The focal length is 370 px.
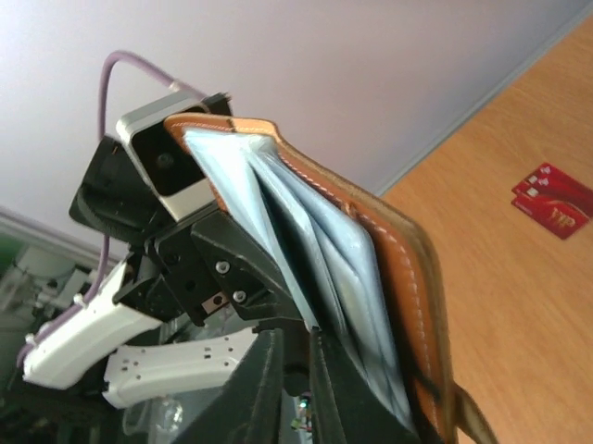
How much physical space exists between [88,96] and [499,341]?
0.636 metres

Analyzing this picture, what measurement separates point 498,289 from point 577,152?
196 millimetres

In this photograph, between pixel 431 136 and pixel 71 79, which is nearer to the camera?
pixel 71 79

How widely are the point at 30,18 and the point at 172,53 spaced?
0.571 ft

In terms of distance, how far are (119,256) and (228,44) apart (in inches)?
17.78

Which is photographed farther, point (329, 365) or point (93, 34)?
point (93, 34)

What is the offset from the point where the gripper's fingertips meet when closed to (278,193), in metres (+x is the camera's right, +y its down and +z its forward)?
(-0.005, -0.041, 0.007)

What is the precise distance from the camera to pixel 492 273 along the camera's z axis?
45.1 centimetres

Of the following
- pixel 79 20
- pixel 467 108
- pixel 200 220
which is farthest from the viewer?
pixel 467 108

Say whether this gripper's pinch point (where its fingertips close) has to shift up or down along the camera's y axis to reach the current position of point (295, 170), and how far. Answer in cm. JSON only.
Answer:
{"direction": "up", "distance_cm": 4.7}

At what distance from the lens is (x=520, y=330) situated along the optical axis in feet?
1.310

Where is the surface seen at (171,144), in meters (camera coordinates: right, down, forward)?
(-0.060, -0.037, 0.179)

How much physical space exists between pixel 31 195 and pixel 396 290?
2.317 feet

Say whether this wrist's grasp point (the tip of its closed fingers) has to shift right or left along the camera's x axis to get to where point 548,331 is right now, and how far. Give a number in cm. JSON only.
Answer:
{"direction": "right", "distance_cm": 26.8}

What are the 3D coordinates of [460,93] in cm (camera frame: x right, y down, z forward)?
(29.7, -22.5, 64.7)

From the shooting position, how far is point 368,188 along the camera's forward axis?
74.1 centimetres

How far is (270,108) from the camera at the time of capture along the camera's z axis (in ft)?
1.980

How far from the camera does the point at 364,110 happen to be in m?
0.636

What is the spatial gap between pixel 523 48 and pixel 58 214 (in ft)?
2.816

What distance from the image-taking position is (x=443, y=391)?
0.275ft

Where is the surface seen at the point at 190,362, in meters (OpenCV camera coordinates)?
(-0.126, 0.175, 0.443)

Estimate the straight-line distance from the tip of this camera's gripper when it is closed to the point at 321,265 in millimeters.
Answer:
23

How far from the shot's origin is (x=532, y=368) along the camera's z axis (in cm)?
37.5

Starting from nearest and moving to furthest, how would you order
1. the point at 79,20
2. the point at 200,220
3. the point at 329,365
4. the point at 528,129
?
the point at 329,365 → the point at 200,220 → the point at 79,20 → the point at 528,129

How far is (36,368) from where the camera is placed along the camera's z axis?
37.7cm

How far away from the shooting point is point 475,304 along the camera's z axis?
0.449m
